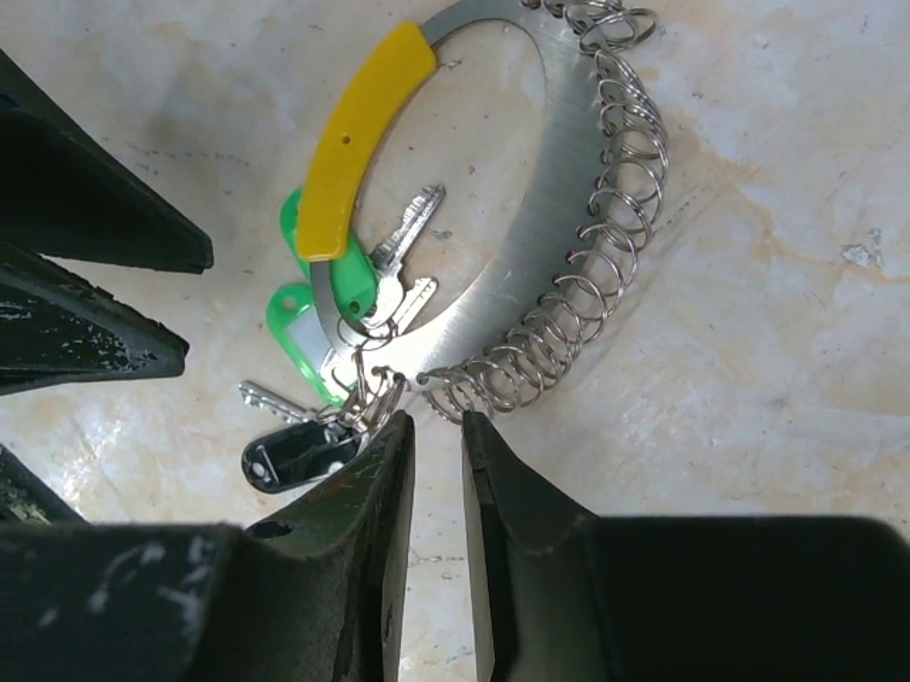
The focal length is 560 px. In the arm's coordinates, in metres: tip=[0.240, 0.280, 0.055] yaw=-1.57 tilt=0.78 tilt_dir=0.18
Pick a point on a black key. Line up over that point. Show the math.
Black key: at (289, 458)
Going straight down, the gripper lands at: (464, 390)
Gap right in the picture ~ -0.065 m
Gap up in the picture ~ -0.028 m
Picture right, in the arm's axes = (cos(yaw), sin(yaw)) = (cos(-1.57), sin(-1.57)) = (0.001, -1.000)
Picture up, in the arm's axes = (-sin(yaw), cos(yaw)) = (1.000, 0.001)
Move = gap right * picture right + gap up * picture up = -0.065 * (0.001, -1.000) + (-0.028) * (1.000, 0.001) = (-0.028, 0.065) m
Target = tip + move = (0.240, 0.280) + (-0.028, 0.065) = (0.212, 0.345) m
Distance to move = sqrt((-0.028)**2 + 0.065**2) = 0.071 m
Already lined up (within 0.02 m)? 0.071 >= 0.02, so no
